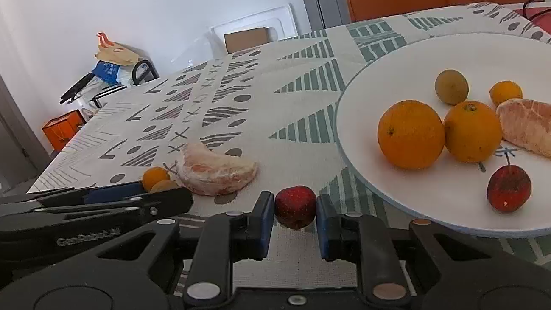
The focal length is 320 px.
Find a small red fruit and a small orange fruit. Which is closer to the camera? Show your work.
Small red fruit: pixel (294, 203), depth ~ 12.4 cm
Small orange fruit: pixel (409, 130), depth ~ 16.8 cm
Comparison: 12.4 < 16.8
Closer: small red fruit
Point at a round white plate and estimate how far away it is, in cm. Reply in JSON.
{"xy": [447, 193], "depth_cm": 16.2}
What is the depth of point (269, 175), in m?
0.227
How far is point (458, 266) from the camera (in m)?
0.060
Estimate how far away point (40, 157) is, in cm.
207.1
